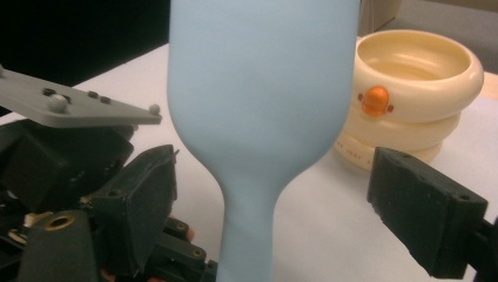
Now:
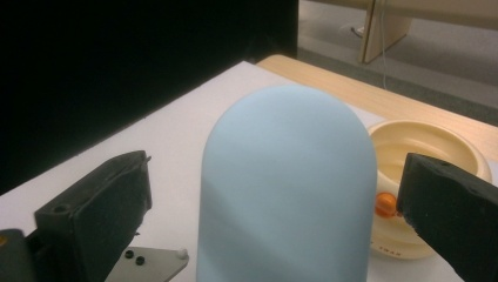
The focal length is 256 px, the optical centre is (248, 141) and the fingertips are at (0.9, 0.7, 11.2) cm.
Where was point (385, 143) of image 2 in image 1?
[373, 61]
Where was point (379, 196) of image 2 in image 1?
[370, 91]
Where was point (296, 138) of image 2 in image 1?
out of view
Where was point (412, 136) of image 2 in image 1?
[402, 52]
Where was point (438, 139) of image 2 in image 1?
[429, 52]
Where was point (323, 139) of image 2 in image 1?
out of view
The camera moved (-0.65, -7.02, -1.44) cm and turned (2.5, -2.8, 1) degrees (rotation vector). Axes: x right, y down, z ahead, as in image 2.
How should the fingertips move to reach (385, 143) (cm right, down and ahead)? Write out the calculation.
In image 1: (373, 61)
Lens distortion: small
Corrected for the turn = (373, 61) rotated by (-2.5, 2.8, -1) degrees = (386, 69)
Disparity in y = 69 - 143 = -74 px
Pixels from centre = 69 - 141 = -72 px
Depth = (focal length * move down - pixels from centre * move ahead) / disparity = (256 * (-7.02) - (-72) * (-1.44)) / (-74) = (-1797.12 - 103.68) / (-74) = -1900.8 / (-74) = 25.7 cm
Right of the camera ~ 13.9 cm
Down from the camera ~ 0.3 cm
From the fingertips = (right, down, depth) - fingertips = (13.9, 0.3, 25.7) - (0.9, 0.7, 11.2) = (13.0, -0.4, 14.5) cm
Would closing now pinch that exact spot? no
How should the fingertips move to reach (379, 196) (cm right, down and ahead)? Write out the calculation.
In image 1: (370, 91)
Lens distortion: small
Corrected for the turn = (370, 91) rotated by (-2.5, 2.8, -1) degrees = (384, 99)
Disparity in y = 99 - 196 = -97 px
Pixels from centre = 99 - 141 = -42 px
Depth = (focal length * move down - pixels from centre * move ahead) / disparity = (256 * (-7.02) - (-42) * (-1.44)) / (-97) = (-1797.12 - 60.48) / (-97) = -1857.6 / (-97) = 19.2 cm
Right of the camera = (x - centre x) * depth / focal length = (379 - 248) * 19.2 / 256 = 9.8 cm
Down from the camera = (y - centre y) * depth / focal length = (196 - 141) * 19.2 / 256 = 4.1 cm
From the fingertips = (right, down, depth) - fingertips = (9.8, 4.1, 19.2) - (0.9, 0.7, 11.2) = (8.9, 3.4, 8.0) cm
Would closing now pinch that exact spot? no
